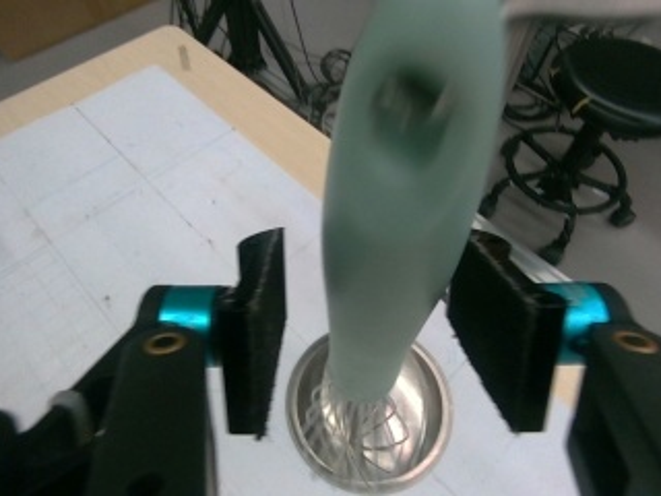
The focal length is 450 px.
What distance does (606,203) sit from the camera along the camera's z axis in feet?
3.93

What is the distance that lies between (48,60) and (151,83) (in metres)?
1.43

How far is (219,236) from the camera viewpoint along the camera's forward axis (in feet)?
1.64

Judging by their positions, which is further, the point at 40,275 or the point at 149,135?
the point at 149,135

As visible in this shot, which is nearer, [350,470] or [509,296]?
[509,296]

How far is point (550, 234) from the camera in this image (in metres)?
1.34

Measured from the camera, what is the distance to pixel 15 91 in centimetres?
159.6

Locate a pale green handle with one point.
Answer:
(405, 156)

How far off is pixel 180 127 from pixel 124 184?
0.370ft

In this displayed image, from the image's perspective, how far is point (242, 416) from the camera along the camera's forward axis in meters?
0.09

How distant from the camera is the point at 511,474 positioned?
14.80 inches

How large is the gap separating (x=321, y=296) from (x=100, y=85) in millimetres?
476

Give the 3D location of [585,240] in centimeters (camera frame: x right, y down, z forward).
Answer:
(74.8, -2.1, 132.5)

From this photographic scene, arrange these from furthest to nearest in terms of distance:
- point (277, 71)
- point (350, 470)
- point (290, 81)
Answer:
point (277, 71), point (290, 81), point (350, 470)

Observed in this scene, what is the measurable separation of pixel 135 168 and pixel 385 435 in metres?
0.42

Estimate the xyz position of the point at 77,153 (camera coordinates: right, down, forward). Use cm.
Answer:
(-32.2, -12.0, 56.2)

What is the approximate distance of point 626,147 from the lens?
154.0 centimetres

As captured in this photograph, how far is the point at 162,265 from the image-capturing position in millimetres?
477
